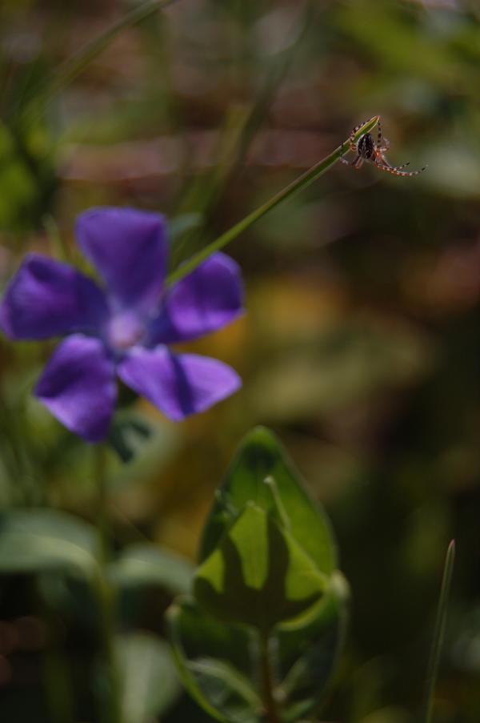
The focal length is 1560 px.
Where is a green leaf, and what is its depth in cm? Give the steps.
Position in the image: (270, 499)
Edges: (231, 467), (335, 555)
Apparent span = sqrt((335 - 231)**2 + (555 - 467)**2) = 136 px
Physical span ~ 2.3 cm
Depth = focal length * physical span / apparent span = 1560 * 2.3 / 136 = 26.4 cm
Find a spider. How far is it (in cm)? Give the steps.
Position in the image: (374, 153)
Edges: (349, 138), (418, 174)
Apparent span = sqrt((418 - 349)**2 + (174 - 138)**2) = 78 px
Physical span ~ 1.3 cm
Depth = focal length * physical span / apparent span = 1560 * 1.3 / 78 = 26.0 cm
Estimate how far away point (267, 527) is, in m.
0.254
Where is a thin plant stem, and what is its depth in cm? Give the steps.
Position in the image: (268, 205)
Edges: (167, 282), (377, 122)
Apparent span = sqrt((377 - 167)**2 + (282 - 122)**2) = 264 px
Physical span ~ 4.2 cm
Depth = focal length * physical span / apparent span = 1560 * 4.2 / 264 = 24.8 cm
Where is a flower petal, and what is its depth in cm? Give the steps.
Position in the image: (178, 380)
Edges: (118, 369), (235, 390)
Apparent span = sqrt((235 - 118)**2 + (390 - 369)**2) = 119 px
Physical span ~ 2.1 cm
Depth = focal length * physical span / apparent span = 1560 * 2.1 / 119 = 27.5 cm
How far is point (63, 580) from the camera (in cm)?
35.1
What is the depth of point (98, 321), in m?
0.301
